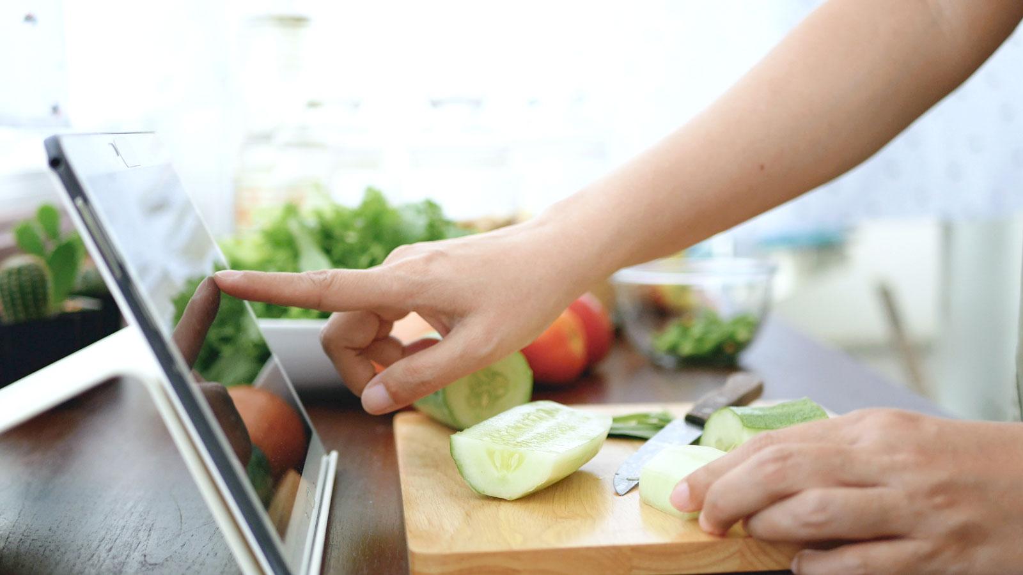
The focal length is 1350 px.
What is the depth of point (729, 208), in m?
0.97
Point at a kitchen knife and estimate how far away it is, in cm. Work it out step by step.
Position in the image: (688, 425)
Edges: (614, 482), (755, 375)
Span in pixels = √((755 - 614)² + (482 - 375)²) = 177 px
Actual span ≈ 12.8 cm
Distance = focal length × actual span / span in pixels = 1350 × 12.8 / 177 = 97.6 cm
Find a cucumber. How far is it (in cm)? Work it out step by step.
Position in the image: (527, 448)
Edges: (458, 464), (609, 425)
Span in pixels = √((609 - 458)² + (464 - 425)²) = 156 px
Actual span ≈ 9.9 cm
Distance = focal length × actual span / span in pixels = 1350 × 9.9 / 156 = 85.7 cm
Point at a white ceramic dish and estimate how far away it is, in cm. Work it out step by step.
Position in the image: (301, 352)
Edges: (264, 318), (332, 388)
Span in pixels = √((332 - 264)² + (388 - 318)²) = 98 px
Actual span ≈ 8.1 cm
Distance = focal length × actual span / span in pixels = 1350 × 8.1 / 98 = 111.6 cm
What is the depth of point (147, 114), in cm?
179.2
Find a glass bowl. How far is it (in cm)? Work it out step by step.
Position in the image: (693, 308)
Edges: (619, 312), (768, 302)
Span in pixels = √((768 - 619)² + (312 - 302)²) = 149 px
Actual span ≈ 15.0 cm
Distance = focal length × actual span / span in pixels = 1350 × 15.0 / 149 = 135.9 cm
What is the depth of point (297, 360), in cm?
112.9
